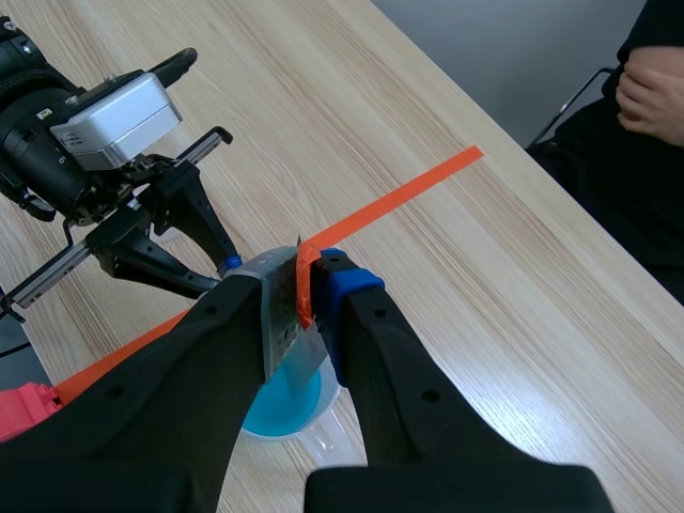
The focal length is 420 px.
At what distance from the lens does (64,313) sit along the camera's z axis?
36.3 centimetres

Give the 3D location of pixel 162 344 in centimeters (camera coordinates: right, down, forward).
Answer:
(-3.3, 1.6, 7.5)

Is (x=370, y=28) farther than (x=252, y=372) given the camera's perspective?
Yes

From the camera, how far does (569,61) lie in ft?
3.093

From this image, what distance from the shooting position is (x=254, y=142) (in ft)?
1.602

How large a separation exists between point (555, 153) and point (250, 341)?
2.676 ft

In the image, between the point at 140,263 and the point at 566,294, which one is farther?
the point at 566,294

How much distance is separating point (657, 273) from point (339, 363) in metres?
0.807

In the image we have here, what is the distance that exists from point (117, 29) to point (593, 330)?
684 mm

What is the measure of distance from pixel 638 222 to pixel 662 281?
0.353ft

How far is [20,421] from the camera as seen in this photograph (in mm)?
296

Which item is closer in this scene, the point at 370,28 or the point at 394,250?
the point at 394,250

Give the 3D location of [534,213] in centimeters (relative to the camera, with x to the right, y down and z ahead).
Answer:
(23.7, -5.2, 53.0)

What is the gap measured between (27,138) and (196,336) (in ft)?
0.657

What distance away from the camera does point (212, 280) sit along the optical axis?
0.811 ft

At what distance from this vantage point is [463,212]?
506 mm

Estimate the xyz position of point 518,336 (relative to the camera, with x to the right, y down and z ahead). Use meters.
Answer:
(0.183, 0.088, 0.448)

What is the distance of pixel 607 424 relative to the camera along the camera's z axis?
42.4 cm

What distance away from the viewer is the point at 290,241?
44.1 cm

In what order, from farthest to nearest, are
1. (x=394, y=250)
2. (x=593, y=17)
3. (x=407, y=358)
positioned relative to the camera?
(x=593, y=17)
(x=394, y=250)
(x=407, y=358)

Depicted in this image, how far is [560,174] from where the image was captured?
752 millimetres

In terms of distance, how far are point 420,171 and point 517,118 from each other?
2.441 ft

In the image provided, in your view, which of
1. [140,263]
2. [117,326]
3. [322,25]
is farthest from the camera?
[322,25]
